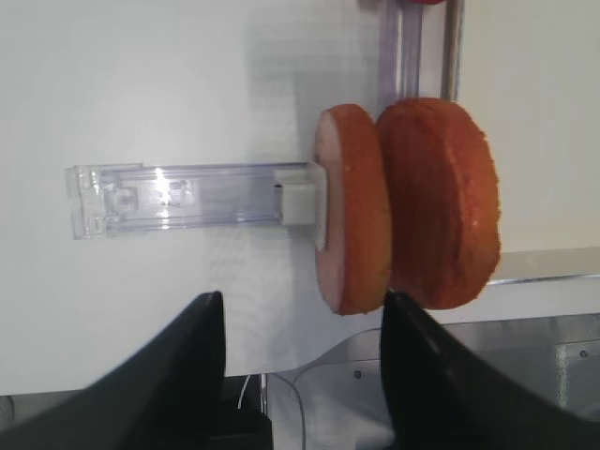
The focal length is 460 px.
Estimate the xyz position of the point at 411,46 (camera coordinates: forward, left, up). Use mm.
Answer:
(251, -60, 86)

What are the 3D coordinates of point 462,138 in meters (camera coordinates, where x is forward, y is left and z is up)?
(0.177, -0.062, 0.025)

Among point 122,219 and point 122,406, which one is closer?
point 122,406

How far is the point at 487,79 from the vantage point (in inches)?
10.24

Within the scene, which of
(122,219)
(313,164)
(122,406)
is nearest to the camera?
(122,406)

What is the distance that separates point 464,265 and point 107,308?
7.70 inches

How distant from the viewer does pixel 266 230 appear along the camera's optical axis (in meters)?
0.263

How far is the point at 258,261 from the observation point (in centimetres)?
26.6

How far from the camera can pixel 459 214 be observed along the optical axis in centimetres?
17.1

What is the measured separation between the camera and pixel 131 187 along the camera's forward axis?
249 mm

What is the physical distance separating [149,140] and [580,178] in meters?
0.252

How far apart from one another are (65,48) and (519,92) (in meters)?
0.245

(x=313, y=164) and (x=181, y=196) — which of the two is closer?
(x=313, y=164)

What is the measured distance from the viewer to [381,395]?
1.760 feet

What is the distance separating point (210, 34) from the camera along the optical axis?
238mm

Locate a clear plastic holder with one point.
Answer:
[187, 196]

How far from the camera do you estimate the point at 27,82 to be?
0.764ft

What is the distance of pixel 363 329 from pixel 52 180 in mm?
196
